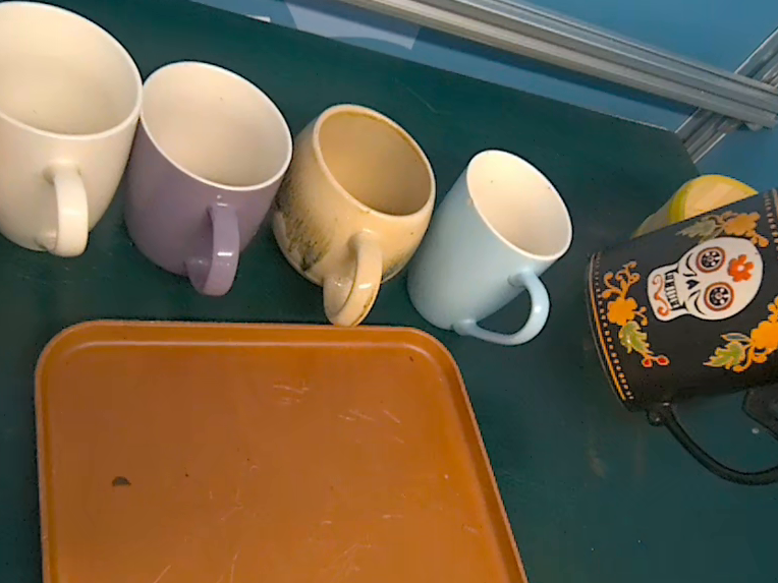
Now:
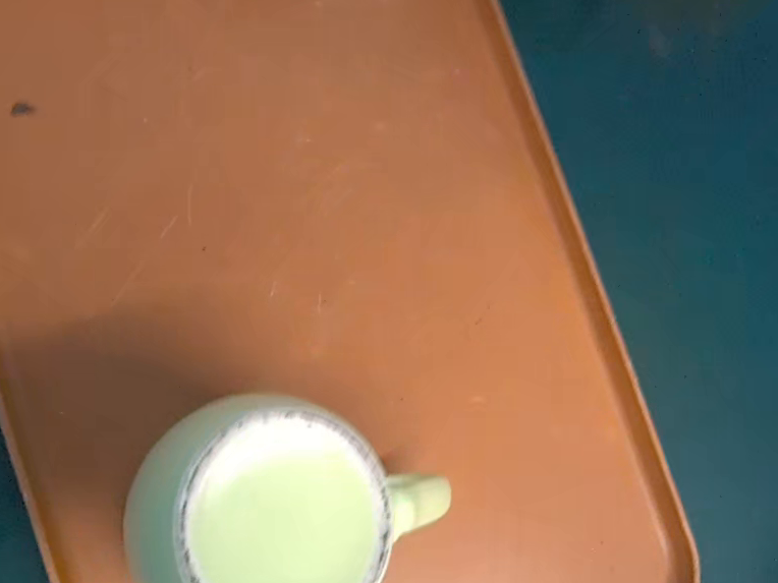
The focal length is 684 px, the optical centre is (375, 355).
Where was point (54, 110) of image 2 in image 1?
[144, 484]
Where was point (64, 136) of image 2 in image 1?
[148, 505]
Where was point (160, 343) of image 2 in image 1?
out of view
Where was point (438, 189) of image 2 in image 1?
[425, 572]
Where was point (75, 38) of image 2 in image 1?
[169, 429]
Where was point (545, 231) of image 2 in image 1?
out of view
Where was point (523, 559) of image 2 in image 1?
out of view
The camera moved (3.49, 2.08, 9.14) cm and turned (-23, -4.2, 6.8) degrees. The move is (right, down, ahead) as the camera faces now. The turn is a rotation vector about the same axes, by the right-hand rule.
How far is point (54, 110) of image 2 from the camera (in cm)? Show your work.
Same point in image 1: (144, 484)
Lens distortion: small, but non-square pixels can throw off triangulation
Depth by eye ≈ 27.8 cm
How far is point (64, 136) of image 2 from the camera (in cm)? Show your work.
Same point in image 1: (148, 505)
Lens distortion: small, but non-square pixels can throw off triangulation
Depth by eye ≈ 27.8 cm
